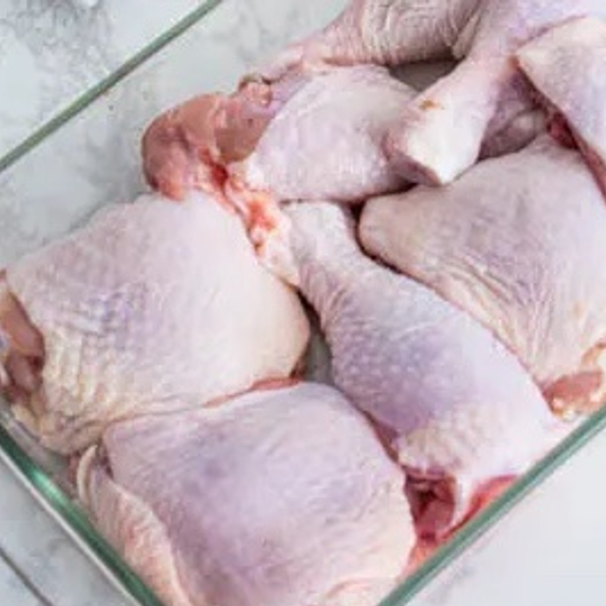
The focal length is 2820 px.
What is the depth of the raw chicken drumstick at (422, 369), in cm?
103.1
